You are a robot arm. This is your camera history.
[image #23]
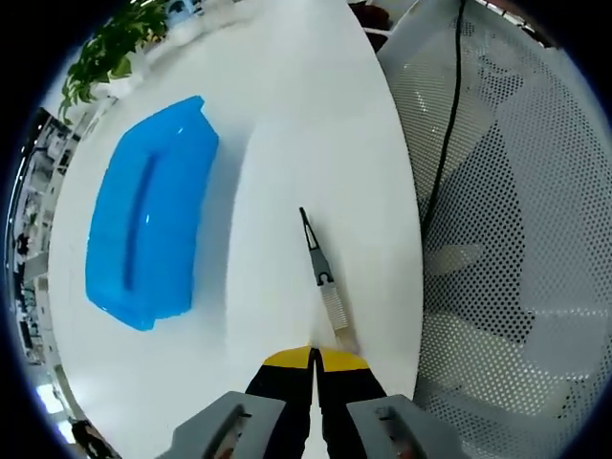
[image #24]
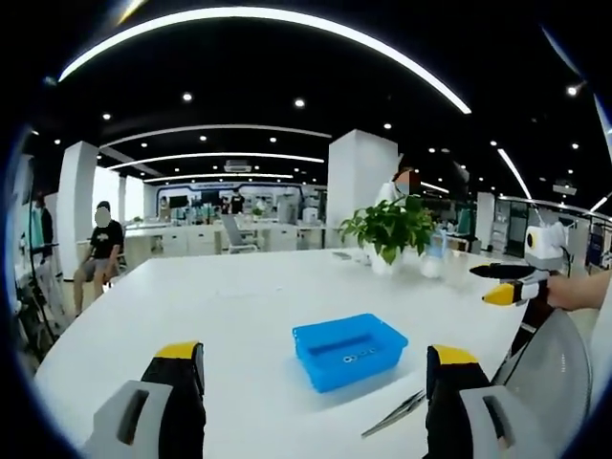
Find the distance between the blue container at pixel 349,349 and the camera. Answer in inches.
Approximately 13.7 in.
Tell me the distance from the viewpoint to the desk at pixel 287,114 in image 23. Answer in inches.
Approximately 6.0 in.
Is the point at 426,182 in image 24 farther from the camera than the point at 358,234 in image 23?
Yes.
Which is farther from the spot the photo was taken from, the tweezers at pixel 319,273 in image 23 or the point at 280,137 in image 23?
The point at 280,137 in image 23.
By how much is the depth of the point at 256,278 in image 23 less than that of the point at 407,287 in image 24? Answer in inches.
21.1 in.
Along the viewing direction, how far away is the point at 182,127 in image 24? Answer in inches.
Approximately 100.1 in.
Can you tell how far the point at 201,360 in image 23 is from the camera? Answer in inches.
Approximately 5.0 in.
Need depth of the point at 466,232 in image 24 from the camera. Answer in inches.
Approximately 60.8 in.
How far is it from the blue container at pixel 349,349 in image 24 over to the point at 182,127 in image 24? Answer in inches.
Approximately 162.4 in.
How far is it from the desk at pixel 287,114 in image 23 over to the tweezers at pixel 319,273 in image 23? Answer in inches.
Approximately 5.7 in.
